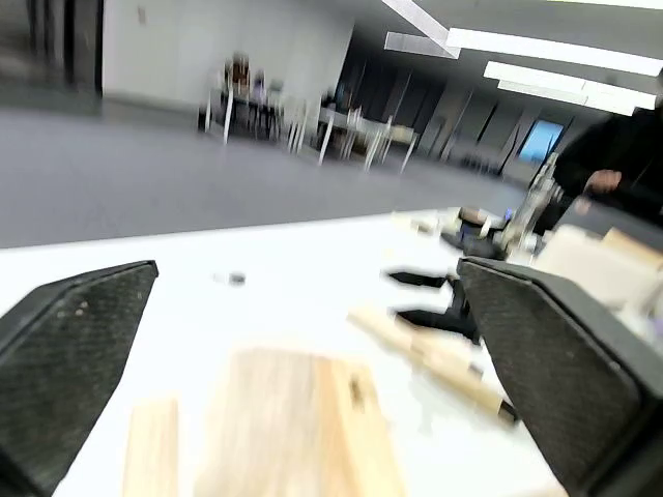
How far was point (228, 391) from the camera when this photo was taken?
0.302 metres

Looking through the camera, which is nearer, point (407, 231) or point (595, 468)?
point (595, 468)

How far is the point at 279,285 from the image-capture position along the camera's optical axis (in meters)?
0.472

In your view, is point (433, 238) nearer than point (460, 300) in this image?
No

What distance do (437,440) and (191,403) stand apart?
244mm

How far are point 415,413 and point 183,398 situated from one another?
0.237 m

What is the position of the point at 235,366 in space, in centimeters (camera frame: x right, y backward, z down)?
(-9.6, -32.9, 11.2)

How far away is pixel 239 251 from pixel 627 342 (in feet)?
1.665

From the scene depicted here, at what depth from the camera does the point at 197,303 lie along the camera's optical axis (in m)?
0.391

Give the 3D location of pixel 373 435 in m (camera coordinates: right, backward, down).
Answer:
(0.044, -0.300, 0.168)

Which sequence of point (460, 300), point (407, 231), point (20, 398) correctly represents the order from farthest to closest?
1. point (407, 231)
2. point (460, 300)
3. point (20, 398)

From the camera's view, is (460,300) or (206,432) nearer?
(206,432)

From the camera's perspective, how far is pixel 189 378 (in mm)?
303

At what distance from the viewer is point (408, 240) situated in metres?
0.785

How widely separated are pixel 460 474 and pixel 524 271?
309mm

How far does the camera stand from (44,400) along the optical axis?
0.184 ft

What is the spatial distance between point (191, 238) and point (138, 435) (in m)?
0.321

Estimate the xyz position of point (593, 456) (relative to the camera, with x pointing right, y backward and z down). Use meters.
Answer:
(0.044, -0.051, 0.032)

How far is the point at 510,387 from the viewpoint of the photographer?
75 millimetres

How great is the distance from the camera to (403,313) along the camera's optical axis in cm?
39.0

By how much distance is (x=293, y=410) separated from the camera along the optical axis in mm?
300

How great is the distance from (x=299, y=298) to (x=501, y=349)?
391 mm

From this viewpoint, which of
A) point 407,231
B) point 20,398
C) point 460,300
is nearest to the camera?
point 20,398
